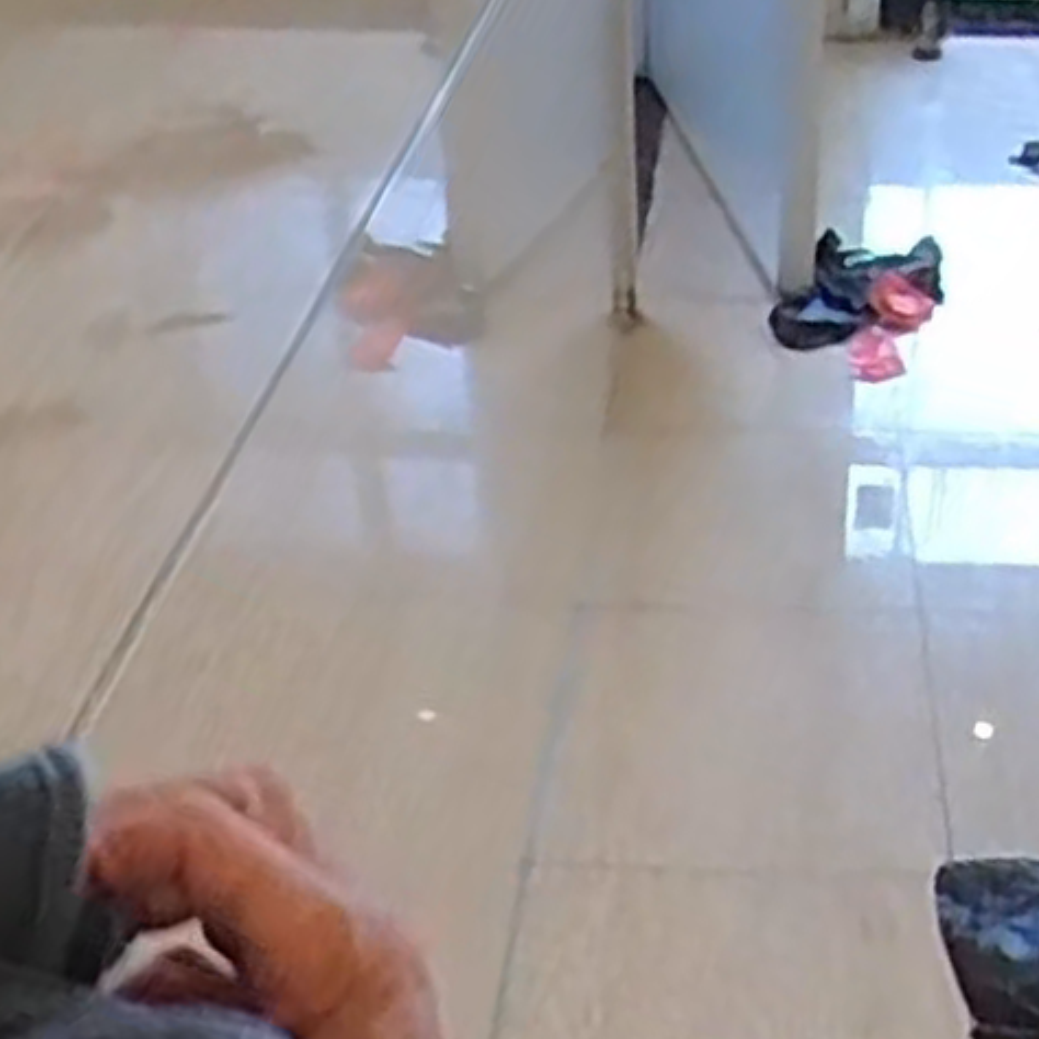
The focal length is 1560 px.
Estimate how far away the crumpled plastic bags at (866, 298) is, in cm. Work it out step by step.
Opposite edges: (768, 316), (942, 283)
Real span ≈ 21.7 cm
Apparent span = √((942 - 768)² + (316 - 283)²) = 177 px
Distance from the camera = focal length × real span / apparent span = 1560 × 21.7 / 177 = 191.3 cm
